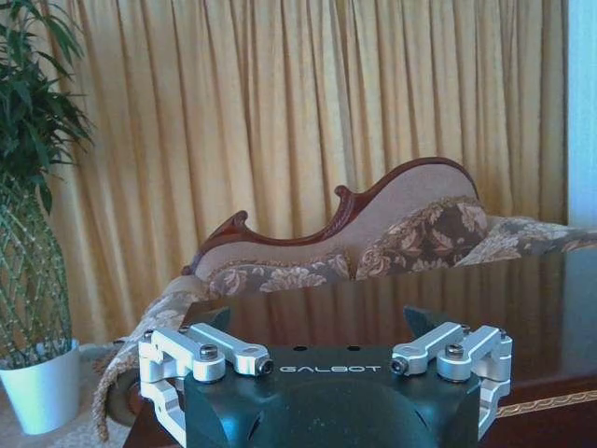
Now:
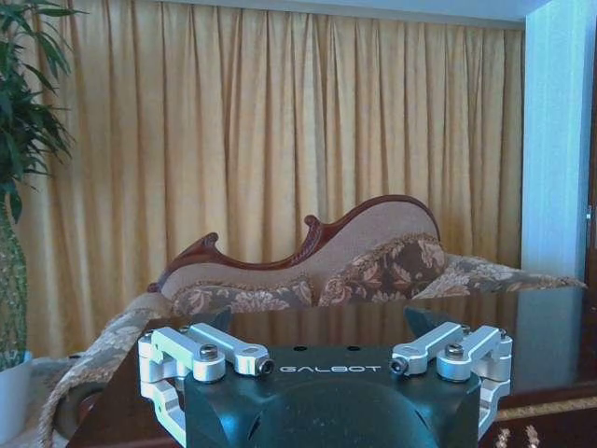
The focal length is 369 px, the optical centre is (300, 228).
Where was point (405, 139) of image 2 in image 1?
[434, 97]
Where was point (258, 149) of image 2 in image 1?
[280, 121]
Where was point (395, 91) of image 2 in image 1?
[420, 45]
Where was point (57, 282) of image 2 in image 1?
[94, 270]
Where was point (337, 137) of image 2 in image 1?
[361, 101]
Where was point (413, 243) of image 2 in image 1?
[453, 206]
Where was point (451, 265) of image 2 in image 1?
[496, 227]
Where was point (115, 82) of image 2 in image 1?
[129, 63]
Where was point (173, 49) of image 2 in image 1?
[184, 22]
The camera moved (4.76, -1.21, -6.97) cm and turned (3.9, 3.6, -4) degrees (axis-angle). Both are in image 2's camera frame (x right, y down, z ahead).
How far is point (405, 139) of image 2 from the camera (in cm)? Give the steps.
Same point in image 1: (434, 97)
Lens distortion: small
Corrected for the turn = (434, 97) rotated by (-3.9, -3.6, 4) degrees = (413, 135)
Shift in x = 413 - 405 = 8 px, too small to triangulate
Depth ≈ 277.6 cm
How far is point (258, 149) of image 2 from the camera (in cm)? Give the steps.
Same point in image 1: (280, 121)
Lens distortion: small
Corrected for the turn = (280, 121) rotated by (-3.9, -3.6, 4) degrees = (264, 145)
Shift in x = 264 - 258 = 6 px, too small to triangulate
Depth ≈ 252.6 cm
